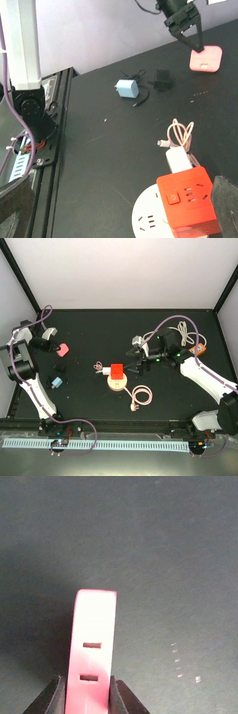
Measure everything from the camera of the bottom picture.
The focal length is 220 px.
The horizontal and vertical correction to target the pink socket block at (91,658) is 2 millimetres to the right and 18 millimetres up.
